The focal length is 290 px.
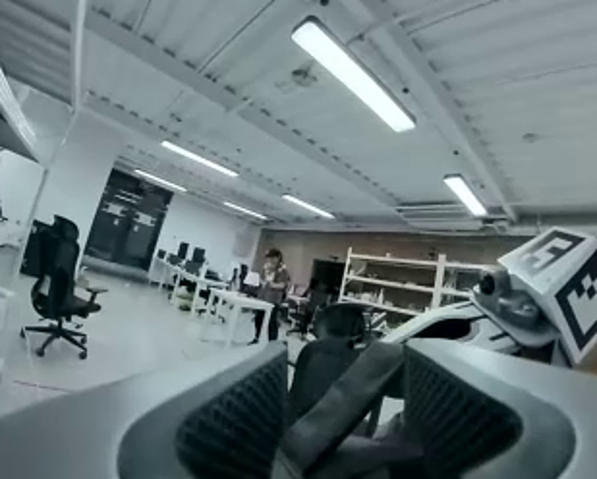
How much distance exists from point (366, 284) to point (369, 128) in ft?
10.578

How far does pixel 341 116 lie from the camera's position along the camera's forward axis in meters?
2.922

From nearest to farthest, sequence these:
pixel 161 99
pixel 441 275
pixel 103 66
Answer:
pixel 103 66 < pixel 161 99 < pixel 441 275

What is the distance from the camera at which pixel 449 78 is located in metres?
1.879

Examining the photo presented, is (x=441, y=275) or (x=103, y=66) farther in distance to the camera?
(x=441, y=275)

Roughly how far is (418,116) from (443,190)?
1.954m

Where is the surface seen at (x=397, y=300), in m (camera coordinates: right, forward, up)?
(1.756, 5.068, -1.136)

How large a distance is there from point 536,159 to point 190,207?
5.485 metres

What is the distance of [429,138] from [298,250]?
394.5 cm

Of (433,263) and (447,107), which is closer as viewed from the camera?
(447,107)

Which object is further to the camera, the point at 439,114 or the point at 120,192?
the point at 120,192

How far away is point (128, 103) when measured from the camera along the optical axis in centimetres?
370.2

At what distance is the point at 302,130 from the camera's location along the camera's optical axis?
3516 millimetres

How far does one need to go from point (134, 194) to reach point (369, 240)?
470.5 centimetres

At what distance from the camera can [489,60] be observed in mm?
1551

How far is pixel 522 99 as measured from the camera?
176.2 centimetres

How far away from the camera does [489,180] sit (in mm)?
3053

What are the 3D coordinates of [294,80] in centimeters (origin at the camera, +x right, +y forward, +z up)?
(-5.5, 193.0, 114.9)

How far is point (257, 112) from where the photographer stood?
326.0 centimetres

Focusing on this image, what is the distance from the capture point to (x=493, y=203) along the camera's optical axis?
3.938m

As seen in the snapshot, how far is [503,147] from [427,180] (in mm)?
1406

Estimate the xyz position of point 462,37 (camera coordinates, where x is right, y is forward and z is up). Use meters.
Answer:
(1.059, 1.459, 1.341)

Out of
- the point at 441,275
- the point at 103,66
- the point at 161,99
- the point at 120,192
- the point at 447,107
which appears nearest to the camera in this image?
the point at 447,107
